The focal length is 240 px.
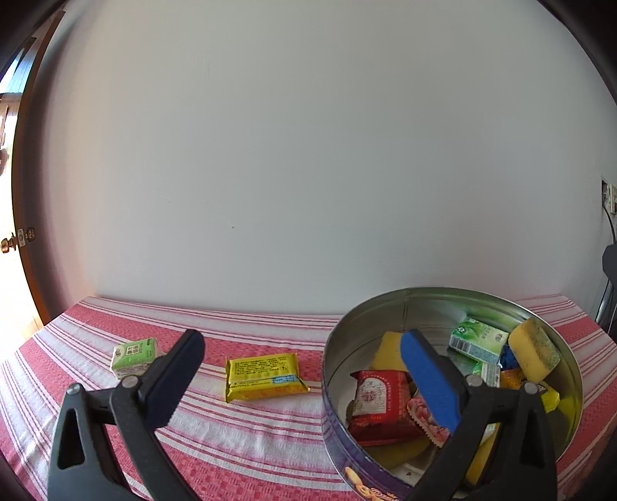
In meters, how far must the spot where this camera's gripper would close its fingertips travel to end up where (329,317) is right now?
0.238

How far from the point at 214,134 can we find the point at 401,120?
0.895ft

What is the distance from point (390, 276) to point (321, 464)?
27.8 centimetres

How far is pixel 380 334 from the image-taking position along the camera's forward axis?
285 millimetres

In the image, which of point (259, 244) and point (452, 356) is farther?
point (259, 244)

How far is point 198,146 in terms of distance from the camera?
313 millimetres

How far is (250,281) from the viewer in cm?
37.8

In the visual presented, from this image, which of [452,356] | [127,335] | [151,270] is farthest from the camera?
[151,270]

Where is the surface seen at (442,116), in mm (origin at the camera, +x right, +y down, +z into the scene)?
(202, -213, 253)

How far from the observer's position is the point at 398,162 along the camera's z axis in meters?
0.290

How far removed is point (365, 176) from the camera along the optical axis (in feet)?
0.997

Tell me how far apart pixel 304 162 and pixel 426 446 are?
34.7cm

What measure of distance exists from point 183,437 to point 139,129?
1.567 feet

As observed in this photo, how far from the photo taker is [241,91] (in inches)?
10.92

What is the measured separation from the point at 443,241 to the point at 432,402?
0.312 meters

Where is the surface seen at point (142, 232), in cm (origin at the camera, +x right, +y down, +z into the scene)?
(-30.4, -5.8, 37.5)

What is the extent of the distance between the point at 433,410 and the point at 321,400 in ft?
0.543

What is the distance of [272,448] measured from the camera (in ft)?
0.511

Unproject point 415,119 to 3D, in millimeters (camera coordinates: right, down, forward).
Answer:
(159, -203, 263)

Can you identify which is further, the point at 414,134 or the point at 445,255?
the point at 445,255

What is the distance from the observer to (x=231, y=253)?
0.366 meters

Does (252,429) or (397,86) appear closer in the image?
(252,429)

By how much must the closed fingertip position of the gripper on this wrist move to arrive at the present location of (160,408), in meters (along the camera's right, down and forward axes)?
(-0.049, 0.015, -0.071)

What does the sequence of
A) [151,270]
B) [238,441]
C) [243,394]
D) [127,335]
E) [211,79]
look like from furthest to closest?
[151,270] > [127,335] > [211,79] > [243,394] > [238,441]

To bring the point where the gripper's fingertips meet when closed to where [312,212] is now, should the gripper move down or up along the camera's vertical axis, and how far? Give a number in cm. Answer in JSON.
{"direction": "up", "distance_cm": 10.6}

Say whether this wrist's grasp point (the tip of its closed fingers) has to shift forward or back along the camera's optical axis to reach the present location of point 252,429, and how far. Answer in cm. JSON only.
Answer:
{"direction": "forward", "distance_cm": 4.3}

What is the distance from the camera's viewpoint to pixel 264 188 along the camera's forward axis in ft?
1.071
